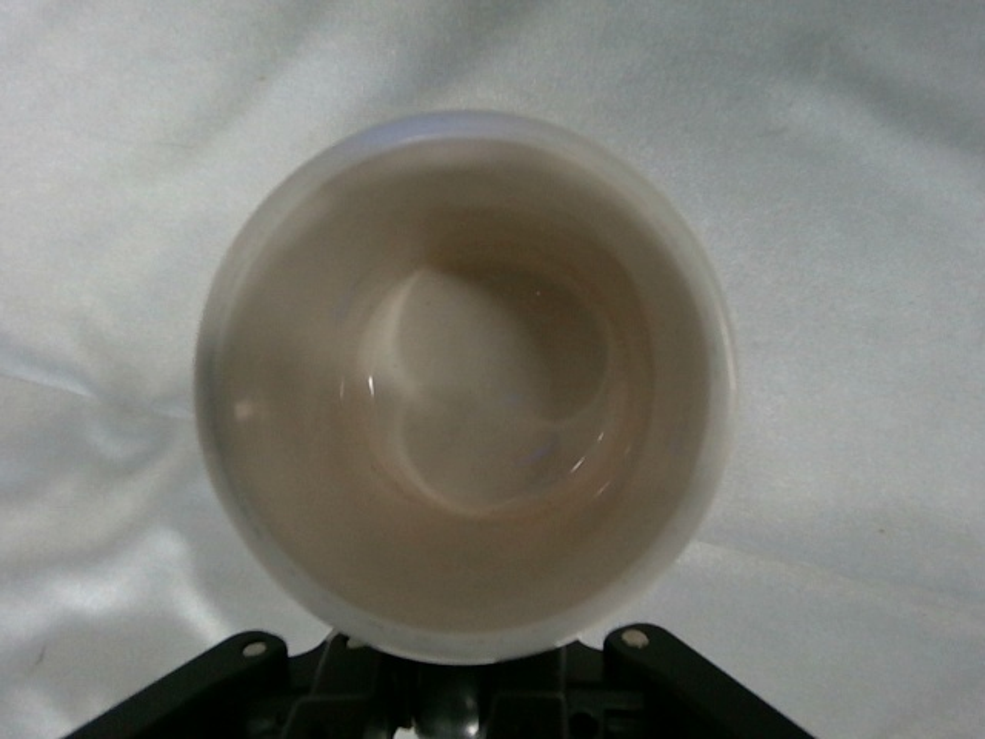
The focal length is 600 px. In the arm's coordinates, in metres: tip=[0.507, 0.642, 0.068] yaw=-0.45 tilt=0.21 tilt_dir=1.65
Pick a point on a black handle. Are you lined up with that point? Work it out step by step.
Black handle: at (459, 705)
Where the gripper would land: (457, 588)
Gap right in the picture ~ 0.010 m
Gap up in the picture ~ -0.004 m
Picture right, in the arm's axes = (cos(yaw), sin(yaw)) = (cos(-0.45), sin(-0.45)) = (0.900, -0.435)
Picture up, in the arm's axes = (-sin(yaw), cos(yaw)) = (0.435, 0.900)
Move = gap right * picture right + gap up * picture up = 0.010 * (0.900, -0.435) + (-0.004) * (0.435, 0.900) = (0.007, -0.008) m
Goal = tip + move = (0.507, 0.642) + (0.007, -0.008) = (0.514, 0.634) m
Length of the move = sqrt(0.007**2 + (-0.008)**2) = 0.011 m
Lined up (within 0.02 m)? 0.011 < 0.02, so yes
